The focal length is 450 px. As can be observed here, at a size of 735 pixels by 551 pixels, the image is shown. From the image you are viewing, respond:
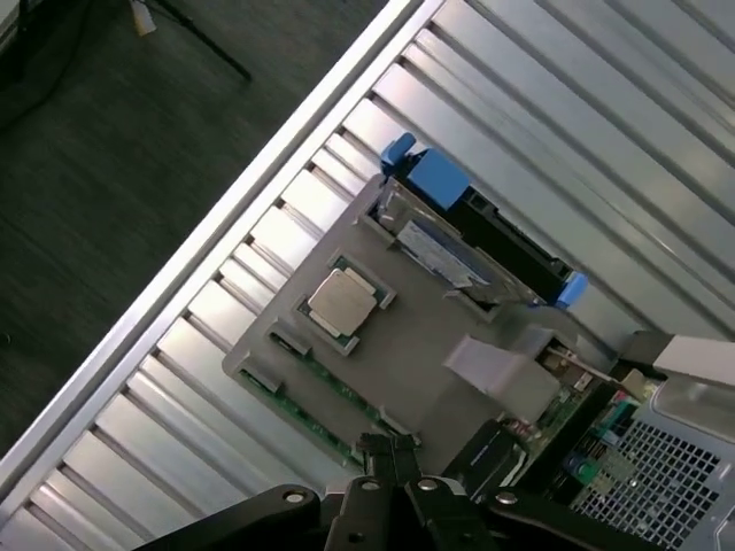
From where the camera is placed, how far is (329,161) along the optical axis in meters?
0.38

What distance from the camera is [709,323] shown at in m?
0.39

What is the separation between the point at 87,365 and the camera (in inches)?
14.43

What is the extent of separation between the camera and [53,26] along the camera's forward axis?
1.24 m

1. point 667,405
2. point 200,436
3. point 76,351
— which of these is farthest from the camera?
point 76,351

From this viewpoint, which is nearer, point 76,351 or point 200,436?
point 200,436

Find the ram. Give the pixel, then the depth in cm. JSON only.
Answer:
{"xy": [309, 404], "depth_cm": 36.4}

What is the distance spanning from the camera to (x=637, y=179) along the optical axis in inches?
15.30

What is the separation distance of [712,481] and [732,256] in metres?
0.23

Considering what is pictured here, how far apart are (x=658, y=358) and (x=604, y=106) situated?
21.8 cm

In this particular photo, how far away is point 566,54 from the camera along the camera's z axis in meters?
0.39

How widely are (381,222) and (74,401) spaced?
0.950 ft

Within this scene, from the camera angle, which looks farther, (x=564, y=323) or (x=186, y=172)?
(x=186, y=172)

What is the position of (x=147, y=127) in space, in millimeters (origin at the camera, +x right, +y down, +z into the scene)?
(-597, -417, 1222)

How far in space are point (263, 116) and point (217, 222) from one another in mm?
960

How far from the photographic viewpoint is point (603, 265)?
38.6 centimetres

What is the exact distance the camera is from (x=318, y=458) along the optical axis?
1.205ft

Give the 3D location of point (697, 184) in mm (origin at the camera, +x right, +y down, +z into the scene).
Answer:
(289, -84, 390)
